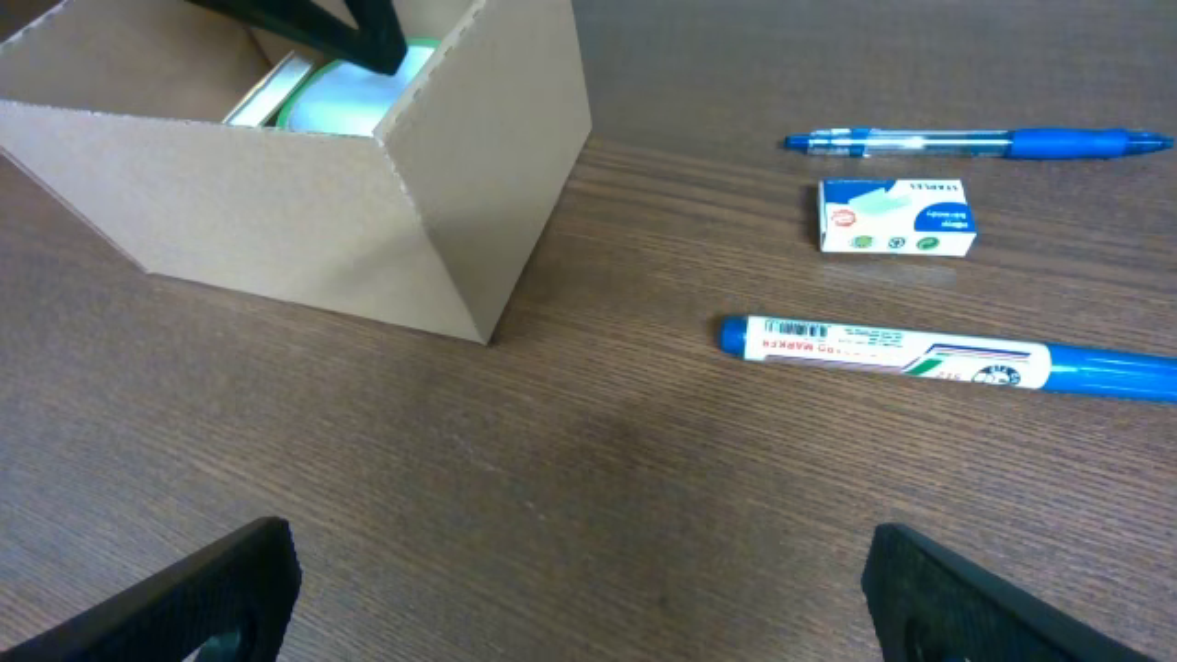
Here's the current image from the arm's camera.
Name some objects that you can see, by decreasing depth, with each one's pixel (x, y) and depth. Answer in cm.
1. blue pen: [859, 142], 25.7 cm
2. white blue eraser: [920, 217], 22.2 cm
3. blue pen: [826, 344], 20.1 cm
4. cardboard box: [431, 221], 18.0 cm

